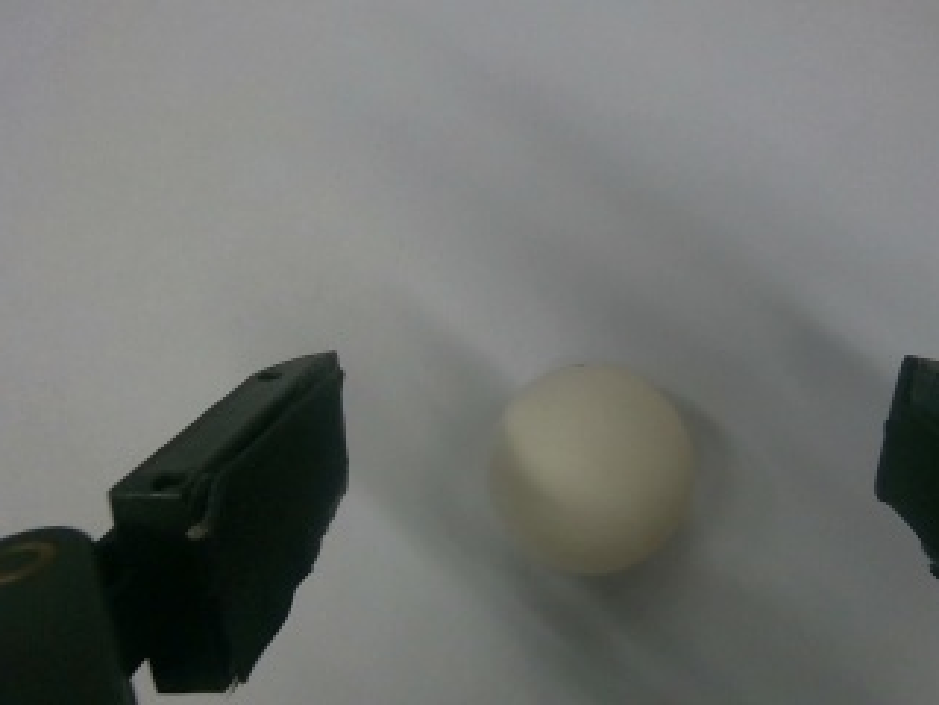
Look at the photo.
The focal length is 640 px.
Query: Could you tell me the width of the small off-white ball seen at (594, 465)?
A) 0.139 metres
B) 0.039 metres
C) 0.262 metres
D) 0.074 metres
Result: B)
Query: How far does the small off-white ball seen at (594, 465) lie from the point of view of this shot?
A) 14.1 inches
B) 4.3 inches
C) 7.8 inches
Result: B)
